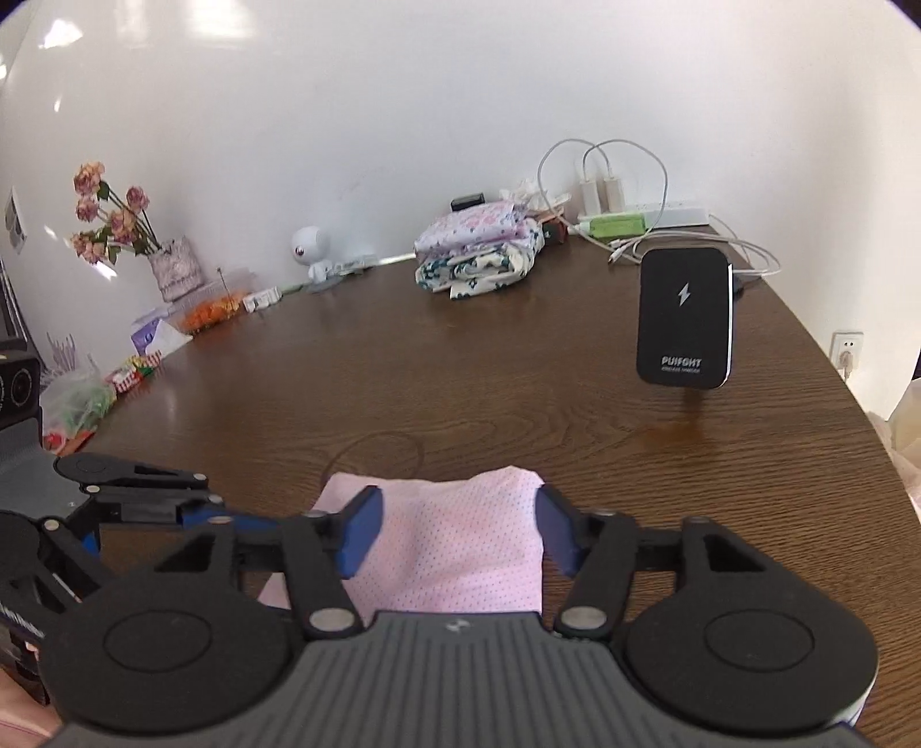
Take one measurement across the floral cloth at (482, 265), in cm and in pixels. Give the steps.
True span ≈ 6.2 cm
Edge pixels: (474, 244), (493, 290)
Span in the image = √((493 − 474)² + (290 − 244)²) = 50 px
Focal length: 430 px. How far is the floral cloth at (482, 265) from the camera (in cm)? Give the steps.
Distance from the camera = focal length × true span ÷ span in the image = 430 × 6.2 ÷ 50 = 53.3 cm
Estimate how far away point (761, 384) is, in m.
0.243
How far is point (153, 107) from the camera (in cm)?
74.2
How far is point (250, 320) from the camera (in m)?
0.790
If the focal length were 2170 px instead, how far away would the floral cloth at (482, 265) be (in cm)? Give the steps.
Distance from the camera = focal length × true span ÷ span in the image = 2170 × 6.2 ÷ 50 = 269.1 cm
